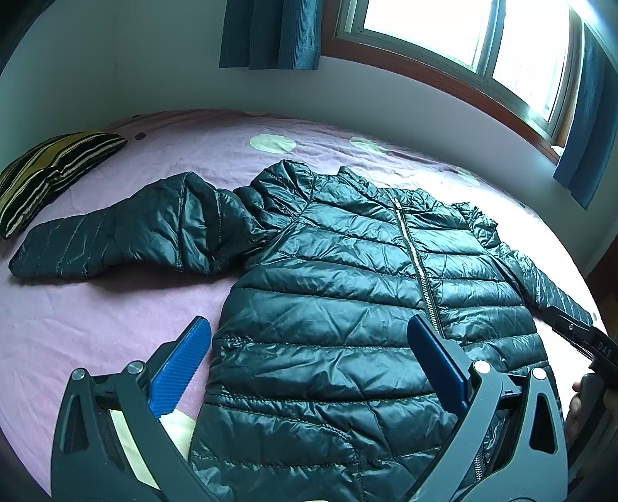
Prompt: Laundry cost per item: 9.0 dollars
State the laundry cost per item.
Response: The laundry cost per item is 9.0 dollars.

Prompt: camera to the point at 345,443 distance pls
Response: 12.1 centimeters

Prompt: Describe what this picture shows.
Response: A dark, shiny quilted jacket lies spread out on a pinkish bed near a window, with a striped pillow to the left and gripper jaws in the foreground.

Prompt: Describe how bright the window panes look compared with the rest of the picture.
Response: The window panes are overexposed to nearly pure white, much brighter than the rest of the picture.

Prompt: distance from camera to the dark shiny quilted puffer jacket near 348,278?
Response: 23.8 centimeters

